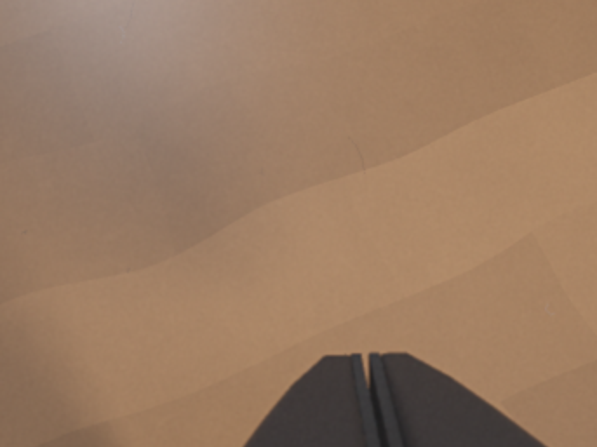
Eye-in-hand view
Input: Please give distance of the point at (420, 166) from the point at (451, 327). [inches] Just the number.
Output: 1.4
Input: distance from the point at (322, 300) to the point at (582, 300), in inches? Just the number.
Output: 2.2
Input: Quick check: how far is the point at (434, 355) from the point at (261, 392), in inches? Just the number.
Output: 1.4
